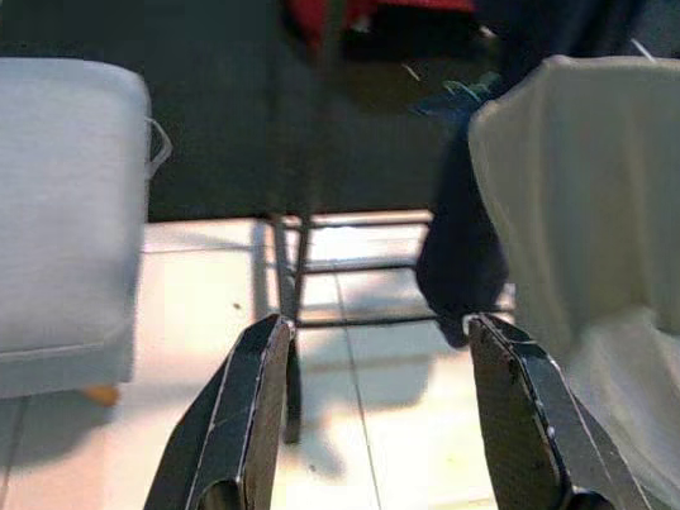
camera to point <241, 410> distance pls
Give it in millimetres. about 77 mm
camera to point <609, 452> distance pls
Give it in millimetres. about 69 mm
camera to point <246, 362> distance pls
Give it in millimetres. about 86 mm
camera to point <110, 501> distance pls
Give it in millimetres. about 751 mm
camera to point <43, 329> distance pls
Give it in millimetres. about 544 mm
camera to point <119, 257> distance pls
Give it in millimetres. about 631 mm
